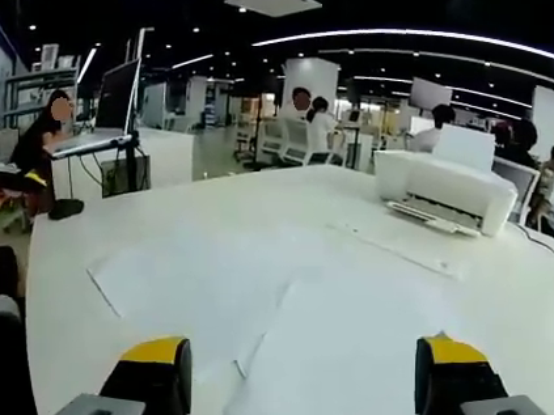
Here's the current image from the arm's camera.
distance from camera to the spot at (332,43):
4.71 m
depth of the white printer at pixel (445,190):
0.64 m
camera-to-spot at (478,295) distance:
0.33 m
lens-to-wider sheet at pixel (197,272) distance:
0.37 m
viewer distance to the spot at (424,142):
2.23 m
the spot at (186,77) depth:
4.88 m
